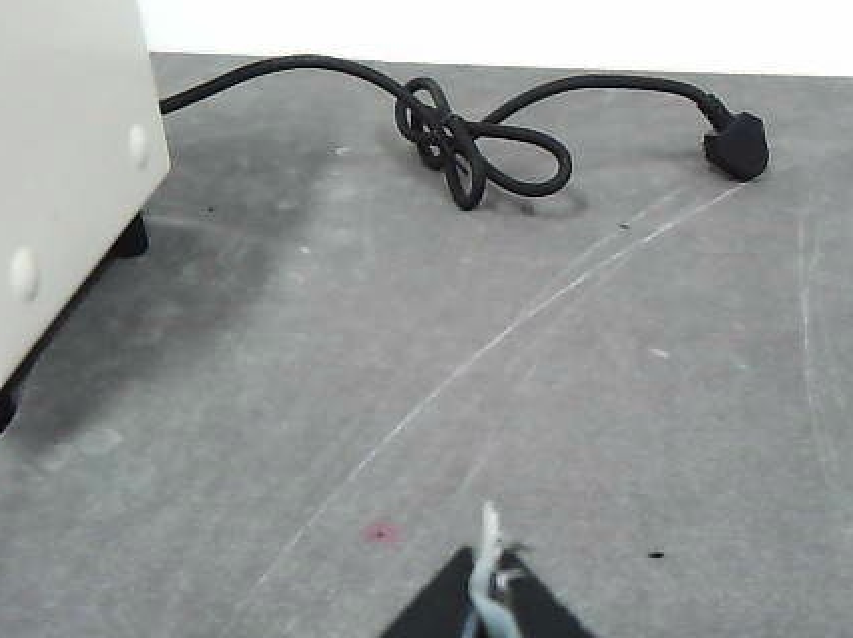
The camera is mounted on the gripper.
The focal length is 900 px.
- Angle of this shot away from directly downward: 59°
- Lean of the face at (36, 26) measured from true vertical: 0°
